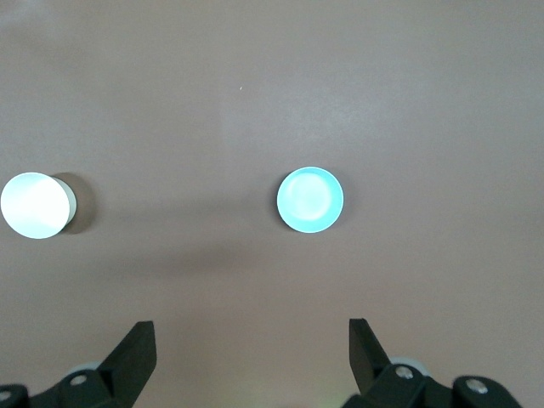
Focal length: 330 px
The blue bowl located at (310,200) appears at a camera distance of 62 centimetres.
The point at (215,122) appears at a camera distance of 61 centimetres.
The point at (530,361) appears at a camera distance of 70 centimetres.
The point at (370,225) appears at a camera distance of 64 centimetres.
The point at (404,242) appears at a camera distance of 65 centimetres.
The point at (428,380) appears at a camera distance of 10 centimetres.
